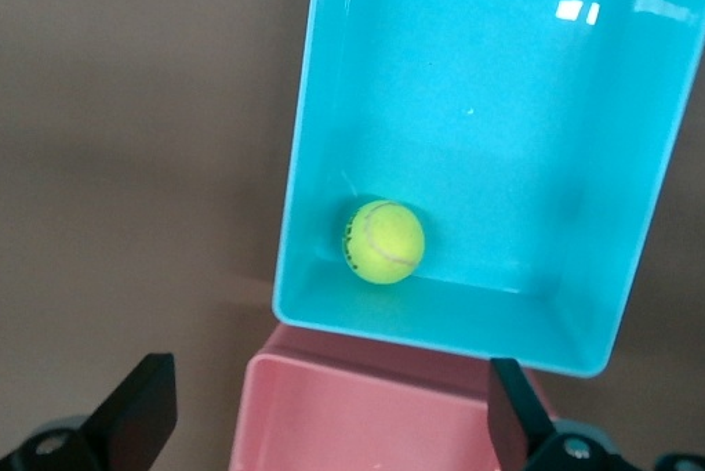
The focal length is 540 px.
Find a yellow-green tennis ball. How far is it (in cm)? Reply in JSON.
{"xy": [382, 235], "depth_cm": 40.7}
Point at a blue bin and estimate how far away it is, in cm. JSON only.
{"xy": [513, 7], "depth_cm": 41.4}
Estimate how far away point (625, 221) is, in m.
0.367
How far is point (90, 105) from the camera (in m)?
0.455
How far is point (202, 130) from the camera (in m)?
0.454
